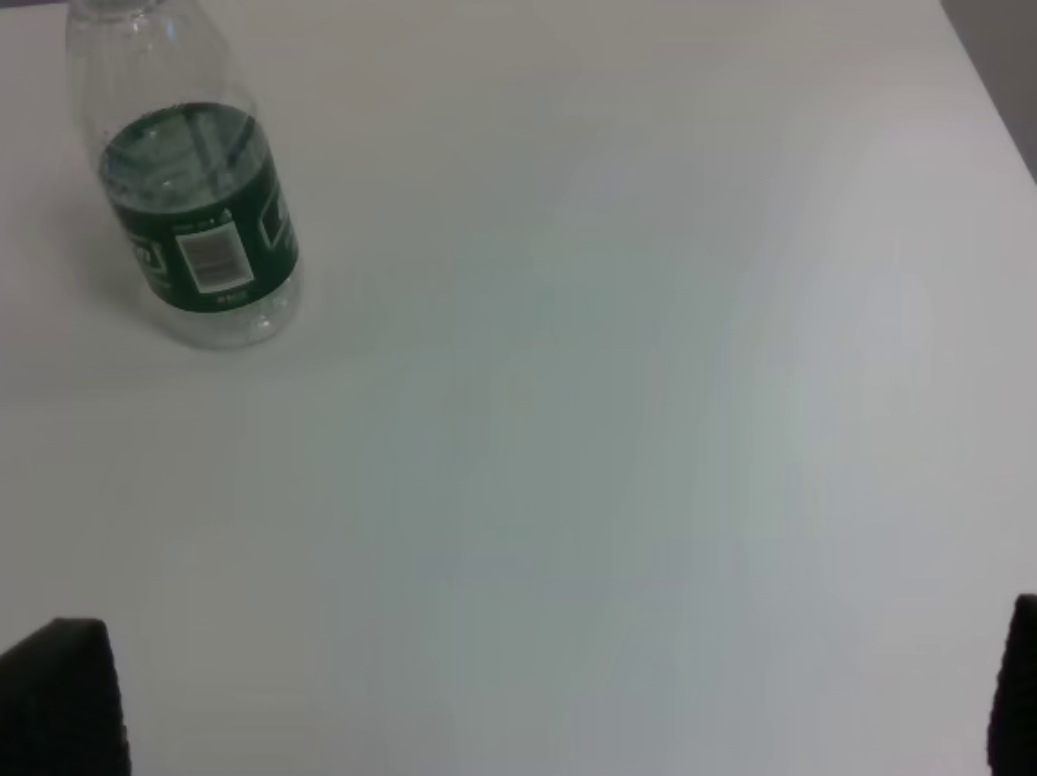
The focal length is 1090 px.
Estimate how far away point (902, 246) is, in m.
0.47
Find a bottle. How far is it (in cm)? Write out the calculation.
Pixel: (160, 98)
Edges: (106, 193), (263, 132)
Apparent span = √((263 - 106)² + (193 - 132)²) = 168 px
Actual span ≈ 5.7 cm
Distance from the camera = focal length · actual span / apparent span = 1090 · 5.7 / 168 = 37.0 cm
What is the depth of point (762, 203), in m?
0.48
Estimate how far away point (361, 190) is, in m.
0.49
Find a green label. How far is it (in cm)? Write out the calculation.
Pixel: (212, 257)
Edges: (128, 237), (278, 178)
Apparent span = √((278 - 128)² + (237 - 178)²) = 161 px
Actual span ≈ 5.6 cm
Distance from the camera = focal length · actual span / apparent span = 1090 · 5.6 / 161 = 37.9 cm
